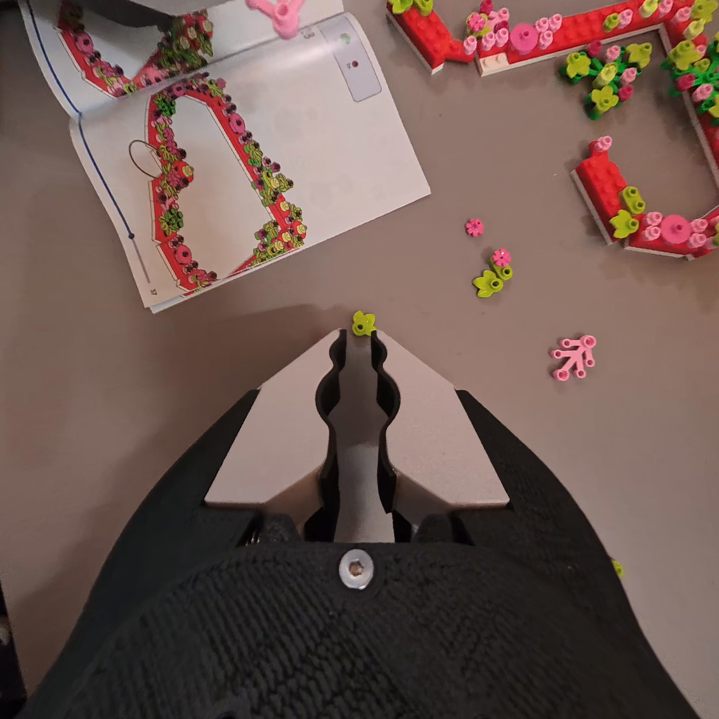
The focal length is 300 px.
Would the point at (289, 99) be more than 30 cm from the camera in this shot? Nope
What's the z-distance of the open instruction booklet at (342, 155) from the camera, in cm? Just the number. 17.2
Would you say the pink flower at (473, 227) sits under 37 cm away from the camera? Yep
